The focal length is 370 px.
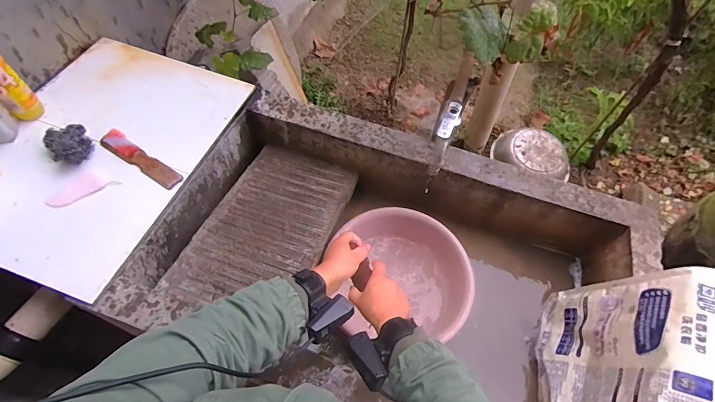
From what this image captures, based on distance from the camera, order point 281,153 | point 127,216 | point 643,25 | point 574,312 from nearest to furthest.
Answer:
point 127,216 → point 574,312 → point 281,153 → point 643,25

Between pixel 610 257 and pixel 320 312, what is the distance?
720 mm

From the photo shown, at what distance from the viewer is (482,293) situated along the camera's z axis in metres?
0.926

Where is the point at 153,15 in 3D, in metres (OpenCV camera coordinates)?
(-0.625, -0.568, 1.135)

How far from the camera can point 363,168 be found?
3.165 feet

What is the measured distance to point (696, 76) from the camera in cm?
203.9

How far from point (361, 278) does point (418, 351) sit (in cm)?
17.9

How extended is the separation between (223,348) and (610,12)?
2.271 m

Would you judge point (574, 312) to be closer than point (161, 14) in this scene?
Yes

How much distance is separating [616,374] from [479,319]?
0.929 ft

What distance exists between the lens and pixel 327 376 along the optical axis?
24.66 inches

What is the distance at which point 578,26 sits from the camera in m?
2.081

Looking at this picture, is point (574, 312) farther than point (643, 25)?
No

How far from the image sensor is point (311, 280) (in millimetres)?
512

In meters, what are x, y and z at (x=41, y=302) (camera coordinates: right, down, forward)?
(-0.710, 0.229, 0.834)

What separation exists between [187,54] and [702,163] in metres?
2.427

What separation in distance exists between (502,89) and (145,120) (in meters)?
1.312

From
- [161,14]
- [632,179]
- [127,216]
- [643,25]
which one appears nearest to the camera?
[127,216]

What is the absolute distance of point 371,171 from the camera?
96.4cm

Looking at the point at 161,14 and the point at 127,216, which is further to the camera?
the point at 161,14

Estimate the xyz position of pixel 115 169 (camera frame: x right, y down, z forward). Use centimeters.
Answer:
(-51.2, -6.6, 78.4)

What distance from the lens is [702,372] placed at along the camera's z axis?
56.1cm

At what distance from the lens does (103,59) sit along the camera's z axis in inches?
37.19
